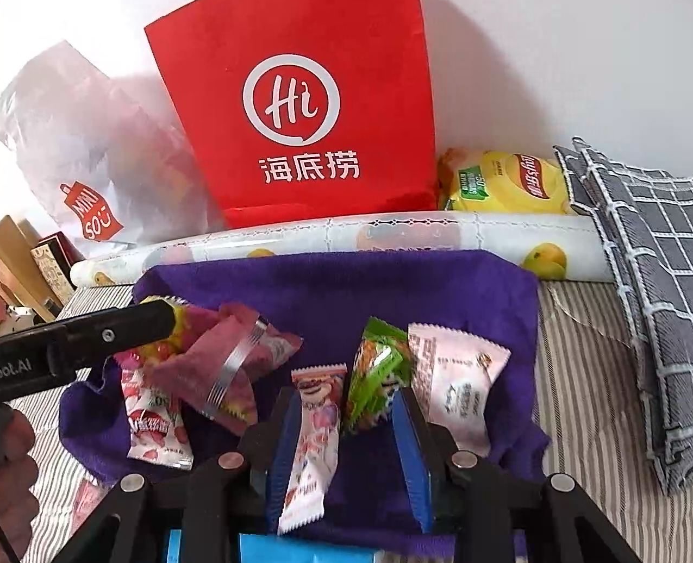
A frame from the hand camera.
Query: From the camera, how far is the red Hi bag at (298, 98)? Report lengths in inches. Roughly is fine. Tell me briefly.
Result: Close to 9 inches.
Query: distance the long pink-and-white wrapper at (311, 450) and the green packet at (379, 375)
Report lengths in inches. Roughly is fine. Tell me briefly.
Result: Just about 2 inches.
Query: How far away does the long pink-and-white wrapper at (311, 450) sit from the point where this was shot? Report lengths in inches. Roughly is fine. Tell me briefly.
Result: Roughly 6 inches.
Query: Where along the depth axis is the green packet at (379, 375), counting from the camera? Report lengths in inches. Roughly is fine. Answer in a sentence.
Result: The depth is 7 inches.
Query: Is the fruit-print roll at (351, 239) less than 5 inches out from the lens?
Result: no
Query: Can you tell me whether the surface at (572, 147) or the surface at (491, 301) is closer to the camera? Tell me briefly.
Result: The surface at (491, 301).
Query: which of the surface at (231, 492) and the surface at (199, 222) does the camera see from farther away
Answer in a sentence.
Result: It would be the surface at (199, 222).
